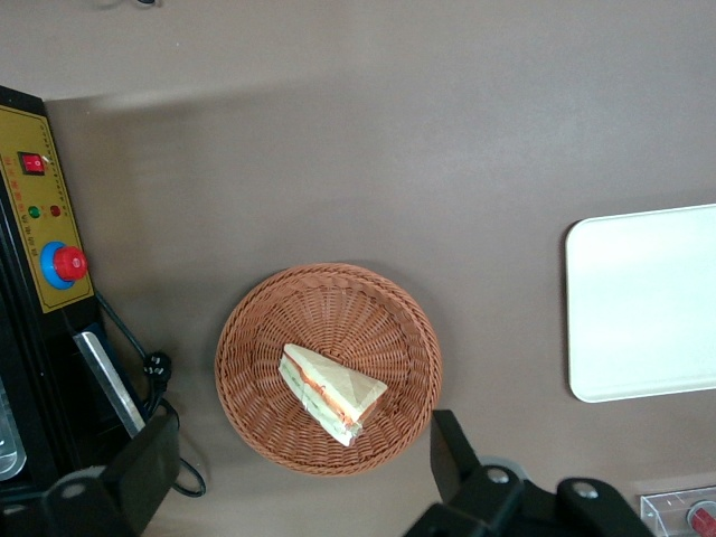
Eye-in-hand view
Prompt: Estimate the distance that separates the wicker basket at [269, 324] and the control box at [49, 241]. (Unit: millimetres) Digits only.
Response: 278

Prompt: Estimate the distance that separates point [84, 173] and point [141, 130]. (Unit: millimetres) Digits only.
Response: 97

Prompt: Estimate the distance that separates point [304, 283] and point [444, 192]. (Unit: millimetres) Digits only.
Response: 220

Prompt: Estimate the distance that separates point [224, 49] and point [431, 252]. (Unit: millimetres) Digits only.
Response: 369

Prompt: From this vantage point, how far off is the wicker basket at [269, 324], in millimetres? Digits only.
Response: 596

